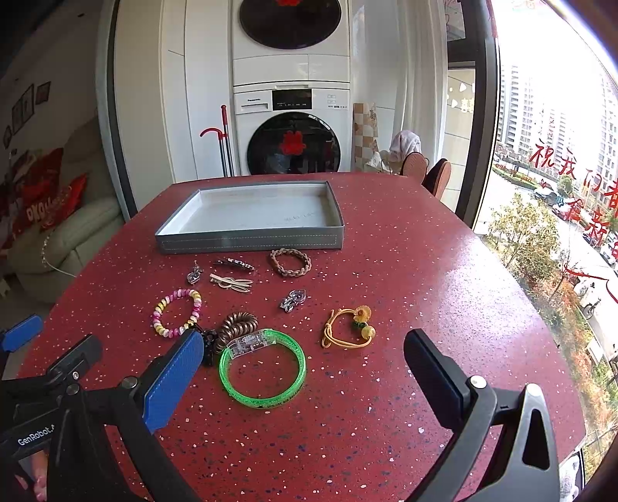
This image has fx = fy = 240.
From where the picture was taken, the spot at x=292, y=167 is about 119.7 cm away.
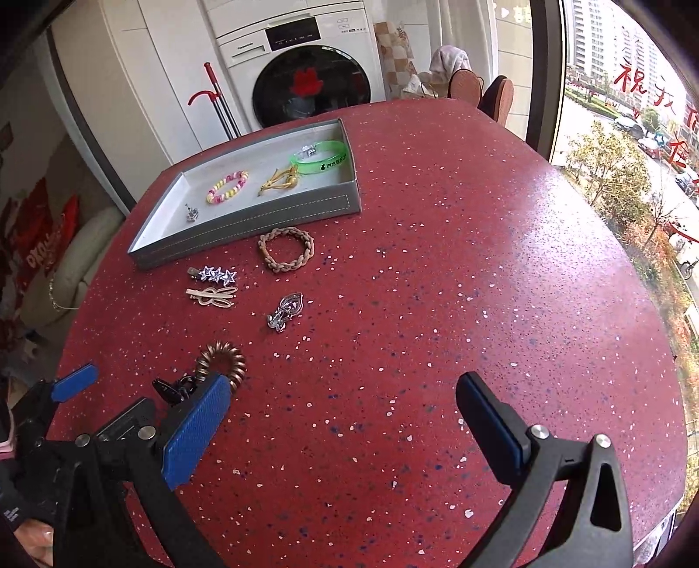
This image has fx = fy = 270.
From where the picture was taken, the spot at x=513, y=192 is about 23.3 cm away.
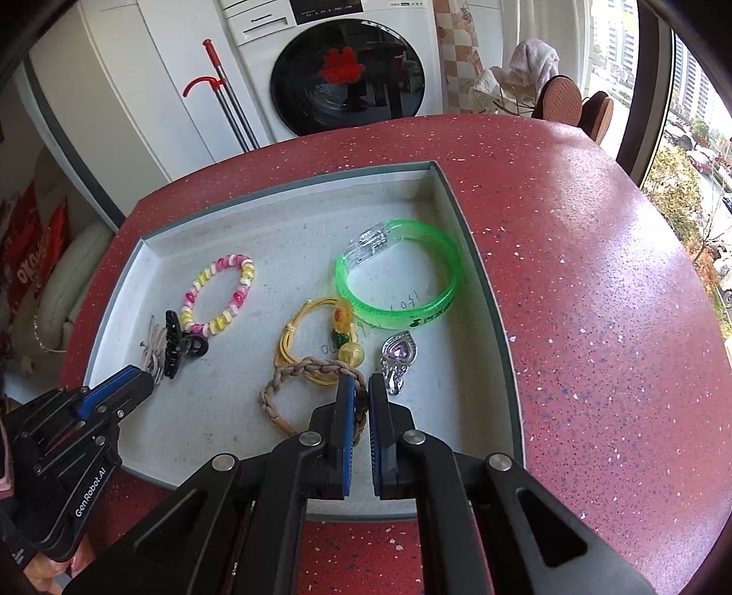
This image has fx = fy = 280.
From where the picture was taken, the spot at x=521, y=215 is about 18.6 cm away.
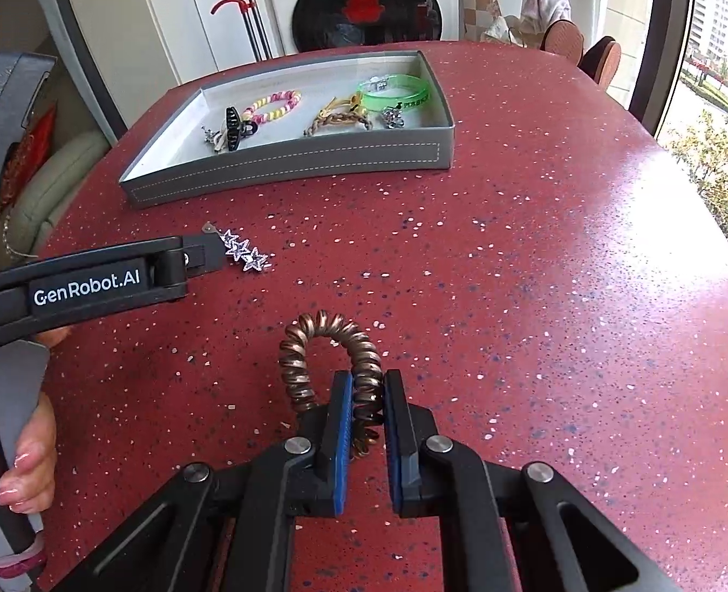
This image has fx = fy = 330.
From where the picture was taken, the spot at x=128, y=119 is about 76.3 cm away.
